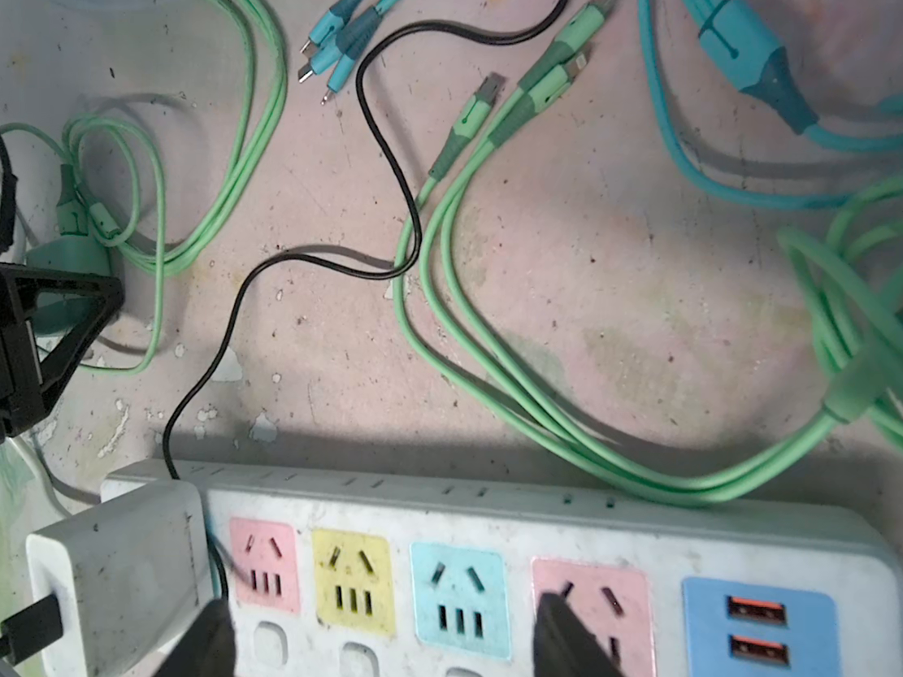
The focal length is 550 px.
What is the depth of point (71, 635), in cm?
19.1
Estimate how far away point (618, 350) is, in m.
0.19
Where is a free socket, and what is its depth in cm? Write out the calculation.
Location: (351, 582)
Endpoints: (351, 533), (356, 629)
Apparent size = √((356 − 351)² + (629 − 533)²) = 96 px
Real size ≈ 3.4 cm
Distance from the camera = focal length × real size ÷ apparent size = 550 × 3.4 ÷ 96 = 19.5 cm
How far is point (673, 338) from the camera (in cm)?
17.9
